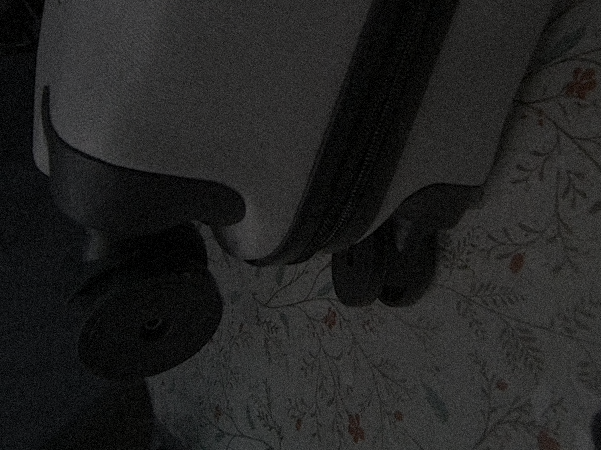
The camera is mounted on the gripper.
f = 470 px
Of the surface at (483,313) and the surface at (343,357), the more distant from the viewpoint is the surface at (343,357).
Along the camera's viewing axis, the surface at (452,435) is 281mm out.
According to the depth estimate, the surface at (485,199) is 261mm from the camera.
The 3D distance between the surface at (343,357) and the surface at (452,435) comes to 108mm.
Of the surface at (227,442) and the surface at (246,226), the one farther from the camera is the surface at (227,442).
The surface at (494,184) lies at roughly 256mm from the camera.
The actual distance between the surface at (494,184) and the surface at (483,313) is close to 68mm.
